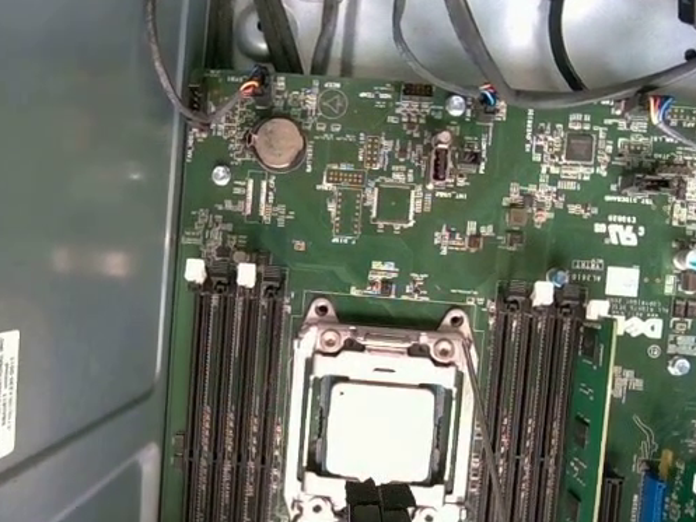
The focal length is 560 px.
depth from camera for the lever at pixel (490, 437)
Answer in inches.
about 8.9 inches
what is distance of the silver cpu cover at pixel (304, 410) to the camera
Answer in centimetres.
about 22.8 centimetres
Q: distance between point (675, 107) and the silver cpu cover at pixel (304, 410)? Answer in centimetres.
about 19.7 centimetres
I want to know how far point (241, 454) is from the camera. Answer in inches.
about 8.9 inches
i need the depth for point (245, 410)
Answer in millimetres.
about 227 millimetres
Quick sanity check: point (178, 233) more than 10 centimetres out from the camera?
yes
